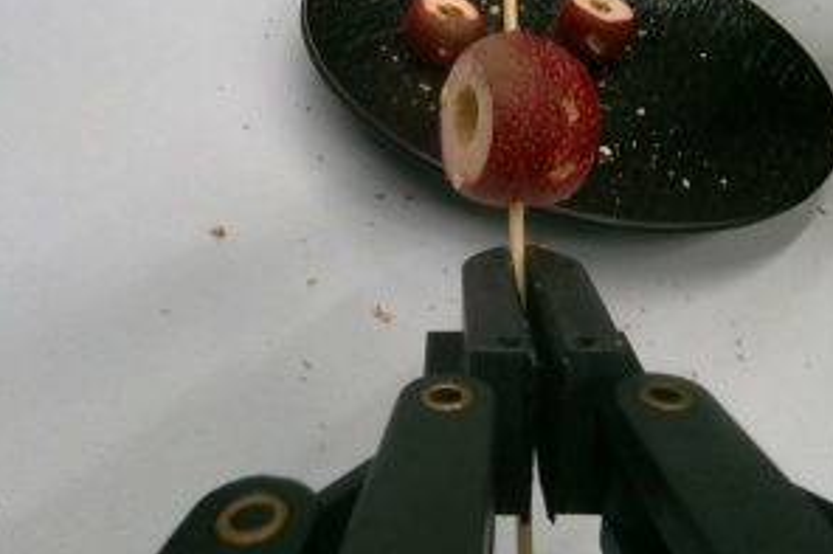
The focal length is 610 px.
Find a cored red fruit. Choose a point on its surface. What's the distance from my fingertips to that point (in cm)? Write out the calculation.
Where the fingertips would meet: at (509, 299), depth ≈ 11.2 cm
Cored red fruit: at (522, 113), depth ≈ 8.1 cm
Forward = object depth − fingertip depth = 8.1 − 11.2 = -3.1 cm
Right of the fingertips ≈ -0.1 cm
Down from the fingertips ≈ -2.7 cm
Total distance = √(forward² + right² + down²) = √((-3.1)² + (-0.1)² + (-2.7)²) = 4.1 cm
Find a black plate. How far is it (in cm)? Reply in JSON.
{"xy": [719, 111], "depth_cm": 23.9}
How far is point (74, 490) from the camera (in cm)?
12.7
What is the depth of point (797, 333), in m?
0.187
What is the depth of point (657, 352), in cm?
17.4
